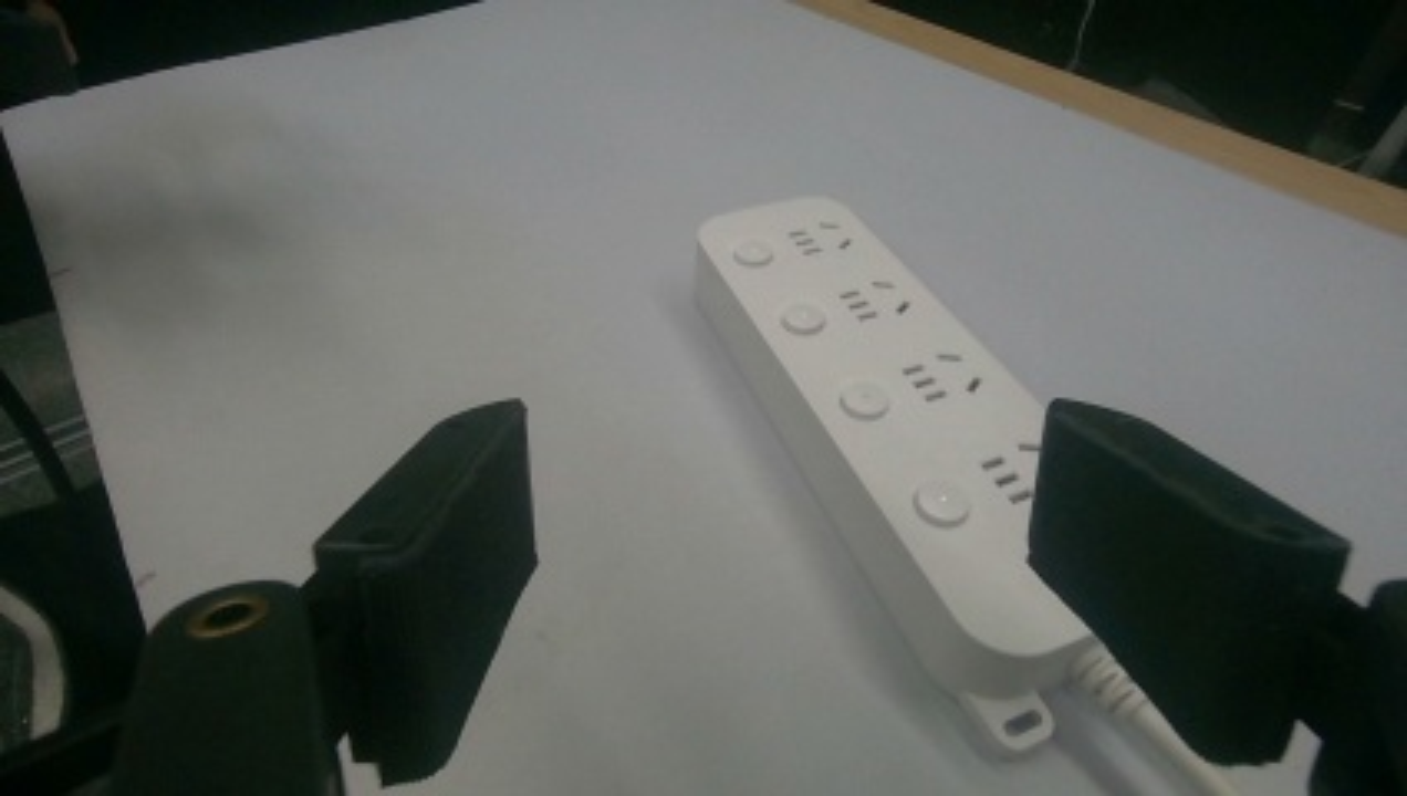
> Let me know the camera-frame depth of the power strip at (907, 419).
~218 millimetres.
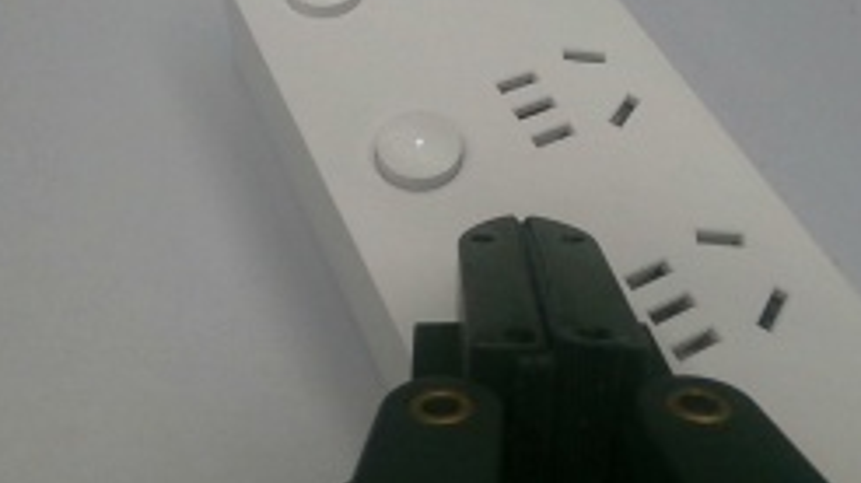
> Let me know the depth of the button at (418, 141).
~124 millimetres.
